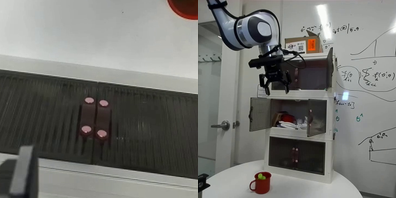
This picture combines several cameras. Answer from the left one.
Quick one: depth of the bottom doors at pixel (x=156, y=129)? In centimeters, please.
64.3 centimetres
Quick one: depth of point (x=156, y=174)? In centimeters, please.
56.1 centimetres
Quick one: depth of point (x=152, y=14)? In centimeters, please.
68.8 centimetres
